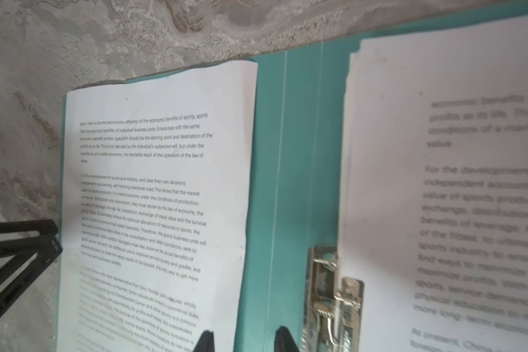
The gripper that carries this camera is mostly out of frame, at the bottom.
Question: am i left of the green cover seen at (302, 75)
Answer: Yes.

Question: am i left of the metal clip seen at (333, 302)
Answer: Yes.

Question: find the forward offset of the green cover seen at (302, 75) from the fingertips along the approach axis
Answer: 10 centimetres.

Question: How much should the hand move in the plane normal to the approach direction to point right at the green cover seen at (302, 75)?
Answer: Right by 4 centimetres, up by 9 centimetres.

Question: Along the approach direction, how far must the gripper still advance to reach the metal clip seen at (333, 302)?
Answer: 3 centimetres.

